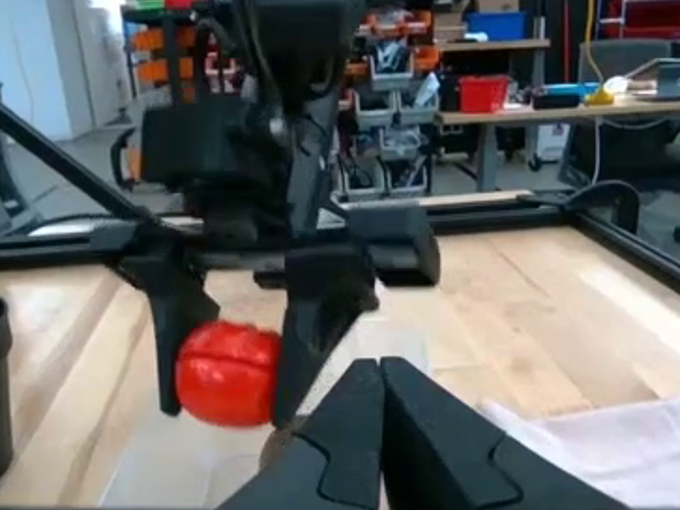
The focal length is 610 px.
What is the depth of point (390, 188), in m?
2.44
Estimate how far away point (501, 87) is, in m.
2.35
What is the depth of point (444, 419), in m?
0.08
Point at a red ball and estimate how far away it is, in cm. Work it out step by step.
Position in the image: (225, 374)
Opposite edges: (220, 424), (232, 322)
Apparent span = sqrt((232 - 220)**2 + (424 - 322)**2) = 103 px
True span ~ 4.6 cm
Depth = focal length * true span / apparent span = 610 * 4.6 / 103 = 27.2 cm
